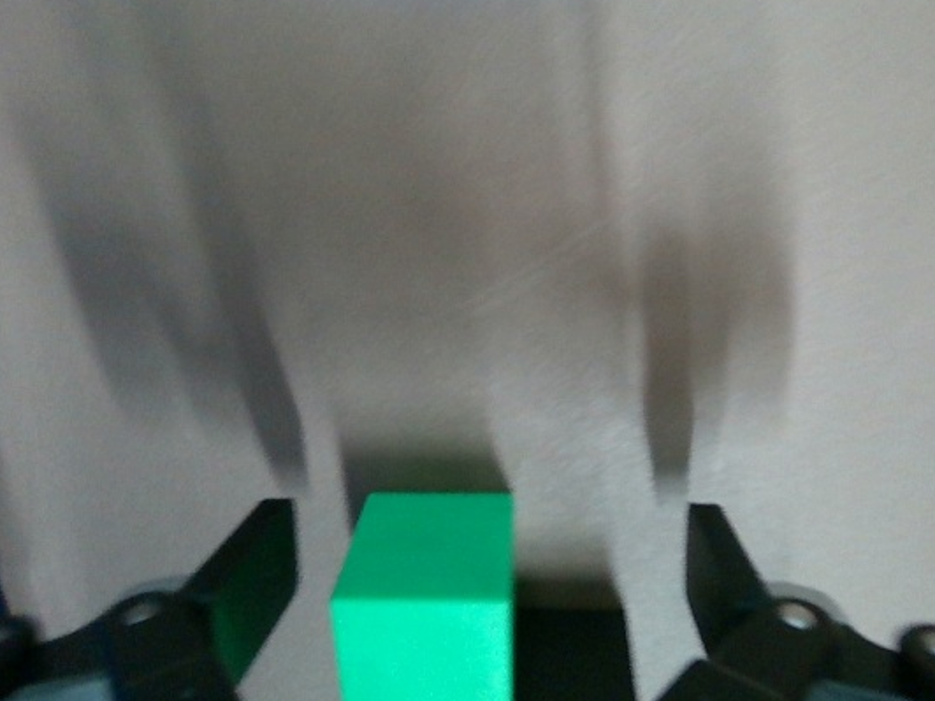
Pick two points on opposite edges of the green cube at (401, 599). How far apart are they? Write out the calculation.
Actual size: about 3.3 cm
Edge pixels: (331, 599), (512, 599)
Size in pixels = 512 - 331 = 181 px
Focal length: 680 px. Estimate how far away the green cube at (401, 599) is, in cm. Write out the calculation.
Depth = focal length * actual size / size in pixels = 680 * 3.3 / 181 = 12.4 cm
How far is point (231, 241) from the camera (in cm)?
14.6
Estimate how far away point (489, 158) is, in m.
0.139
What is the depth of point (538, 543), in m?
0.163
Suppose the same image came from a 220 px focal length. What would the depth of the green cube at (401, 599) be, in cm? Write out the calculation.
Depth = focal length * actual size / size in pixels = 220 * 3.3 / 181 = 4.0 cm
